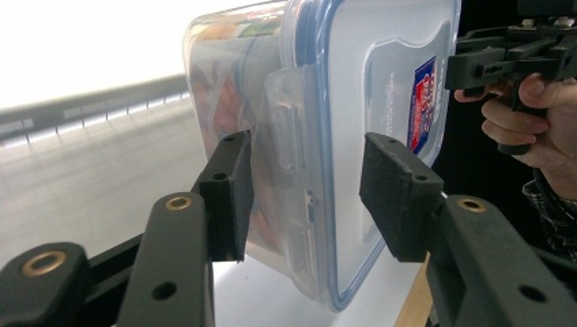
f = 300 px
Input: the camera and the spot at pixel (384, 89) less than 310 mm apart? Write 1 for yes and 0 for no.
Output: 1
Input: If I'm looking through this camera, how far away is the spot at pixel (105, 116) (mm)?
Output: ~348 mm
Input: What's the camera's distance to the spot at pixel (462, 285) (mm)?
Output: ~70 mm
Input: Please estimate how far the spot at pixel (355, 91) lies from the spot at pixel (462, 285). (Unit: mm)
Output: ~78 mm
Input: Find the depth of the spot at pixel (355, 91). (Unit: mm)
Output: ~120 mm
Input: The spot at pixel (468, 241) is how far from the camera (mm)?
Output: ~62 mm
